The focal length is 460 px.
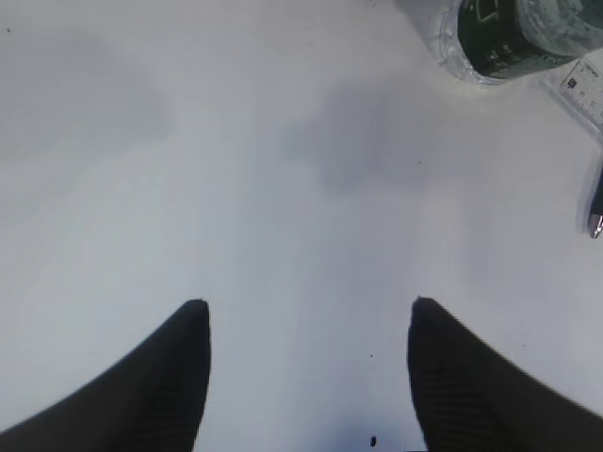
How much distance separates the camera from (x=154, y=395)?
0.079 metres

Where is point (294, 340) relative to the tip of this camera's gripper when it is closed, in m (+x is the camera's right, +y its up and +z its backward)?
(-0.007, -0.046, -0.159)

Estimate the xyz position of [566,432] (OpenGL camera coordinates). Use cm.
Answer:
(3.7, -3.1, -6.5)

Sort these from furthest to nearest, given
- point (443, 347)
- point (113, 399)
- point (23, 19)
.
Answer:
1. point (23, 19)
2. point (443, 347)
3. point (113, 399)

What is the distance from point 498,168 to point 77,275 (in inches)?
10.14

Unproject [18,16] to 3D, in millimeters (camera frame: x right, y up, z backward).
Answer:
(-146, 100, -240)

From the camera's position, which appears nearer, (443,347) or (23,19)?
(443,347)

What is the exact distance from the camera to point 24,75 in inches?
9.55

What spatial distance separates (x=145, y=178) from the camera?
25.7cm

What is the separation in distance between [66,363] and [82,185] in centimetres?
9.9

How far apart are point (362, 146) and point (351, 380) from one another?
0.145 metres

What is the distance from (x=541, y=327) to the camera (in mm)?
308

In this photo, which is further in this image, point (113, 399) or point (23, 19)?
point (23, 19)

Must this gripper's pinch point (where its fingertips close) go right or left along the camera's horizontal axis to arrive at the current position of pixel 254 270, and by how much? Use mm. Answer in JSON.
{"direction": "left", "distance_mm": 30}

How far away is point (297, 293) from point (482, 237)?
0.124 metres

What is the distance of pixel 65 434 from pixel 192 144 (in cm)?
20.9

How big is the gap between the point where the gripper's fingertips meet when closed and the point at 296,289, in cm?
15.8

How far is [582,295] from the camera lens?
31.2cm

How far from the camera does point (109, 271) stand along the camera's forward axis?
0.845 ft

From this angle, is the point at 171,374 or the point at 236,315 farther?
the point at 236,315

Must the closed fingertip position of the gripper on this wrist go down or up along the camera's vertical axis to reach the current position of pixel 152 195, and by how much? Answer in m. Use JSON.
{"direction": "up", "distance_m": 0.040}

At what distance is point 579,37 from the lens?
193mm

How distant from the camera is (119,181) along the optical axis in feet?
0.836

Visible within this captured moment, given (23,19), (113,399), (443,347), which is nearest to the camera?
(113,399)

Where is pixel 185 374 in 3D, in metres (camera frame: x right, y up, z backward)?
(-0.024, -0.034, -0.097)

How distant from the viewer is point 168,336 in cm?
9.6
